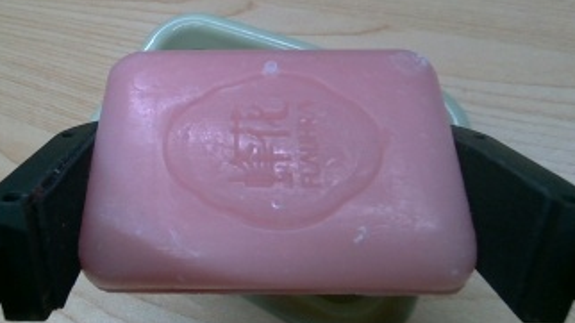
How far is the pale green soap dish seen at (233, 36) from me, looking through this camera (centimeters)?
It's about 15.2 cm away.

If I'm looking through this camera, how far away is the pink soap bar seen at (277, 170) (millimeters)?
I'd estimate 73 mm.

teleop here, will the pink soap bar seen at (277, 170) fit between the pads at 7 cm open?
yes

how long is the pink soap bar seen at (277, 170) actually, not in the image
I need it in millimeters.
Somewhere around 72 mm.

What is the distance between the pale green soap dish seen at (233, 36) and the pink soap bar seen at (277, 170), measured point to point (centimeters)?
My estimate is 9.0 cm.

